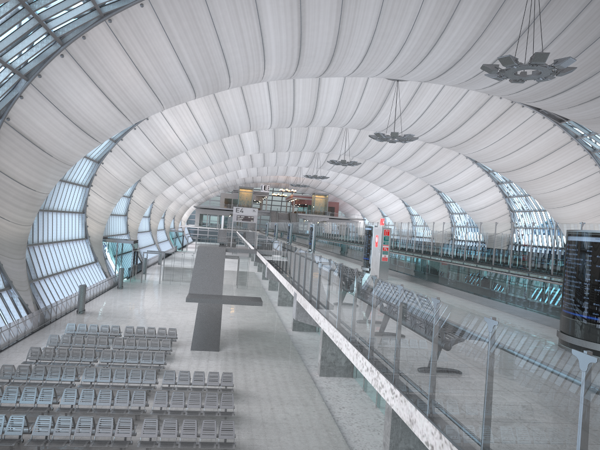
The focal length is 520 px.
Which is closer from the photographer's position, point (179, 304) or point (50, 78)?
point (50, 78)

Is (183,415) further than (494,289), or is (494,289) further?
(183,415)

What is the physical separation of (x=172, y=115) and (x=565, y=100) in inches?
1144

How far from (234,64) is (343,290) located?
2286 centimetres

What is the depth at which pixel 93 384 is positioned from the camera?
18.7 metres

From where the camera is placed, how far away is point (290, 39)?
27.4m

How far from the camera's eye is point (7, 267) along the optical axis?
27974 mm

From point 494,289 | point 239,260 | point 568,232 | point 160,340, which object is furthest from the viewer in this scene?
point 239,260

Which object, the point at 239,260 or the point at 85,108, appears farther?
the point at 239,260

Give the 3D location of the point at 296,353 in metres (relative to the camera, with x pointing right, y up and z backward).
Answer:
(-0.17, -6.71, -27.12)

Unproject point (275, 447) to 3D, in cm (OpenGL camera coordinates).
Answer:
(-74, -661, -1546)

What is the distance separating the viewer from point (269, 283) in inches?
2096

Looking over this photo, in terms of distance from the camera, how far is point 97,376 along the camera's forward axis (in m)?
19.3

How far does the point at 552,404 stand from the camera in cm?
291

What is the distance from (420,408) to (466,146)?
49955 mm

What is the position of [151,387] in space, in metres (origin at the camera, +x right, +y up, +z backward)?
(-5.39, -5.88, -18.85)

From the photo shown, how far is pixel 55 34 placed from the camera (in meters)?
22.1

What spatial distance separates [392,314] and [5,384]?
17.2 metres

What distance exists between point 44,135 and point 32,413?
15.0 meters

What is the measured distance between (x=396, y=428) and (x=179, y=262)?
40.6 metres

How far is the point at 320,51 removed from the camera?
94.7ft

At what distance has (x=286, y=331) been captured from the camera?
109 ft

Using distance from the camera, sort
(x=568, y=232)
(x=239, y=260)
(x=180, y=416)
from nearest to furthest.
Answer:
(x=568, y=232) < (x=180, y=416) < (x=239, y=260)
